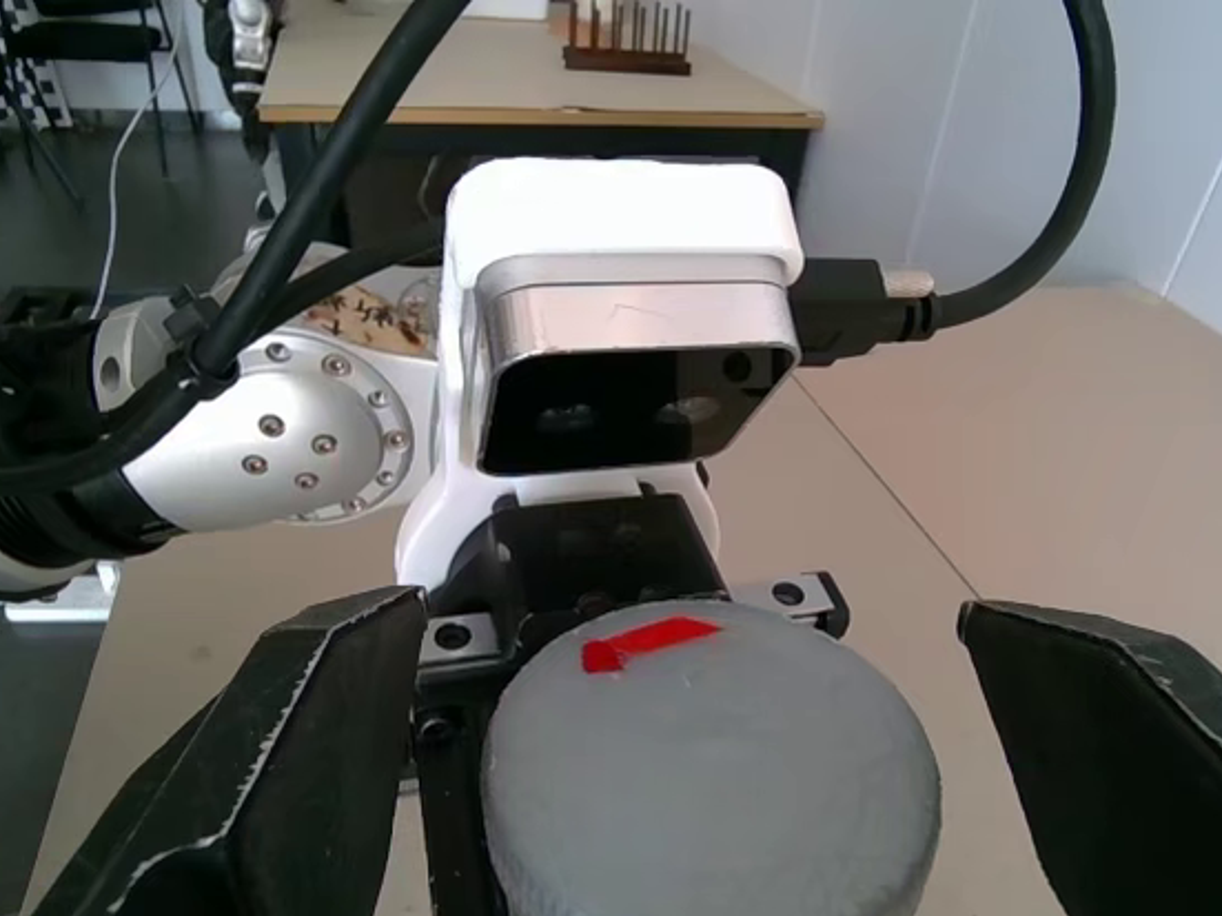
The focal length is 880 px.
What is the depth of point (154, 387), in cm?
15.3
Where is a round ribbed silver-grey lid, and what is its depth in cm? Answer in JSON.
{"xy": [706, 801], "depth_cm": 8.5}
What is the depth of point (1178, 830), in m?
0.068
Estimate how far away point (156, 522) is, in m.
0.216
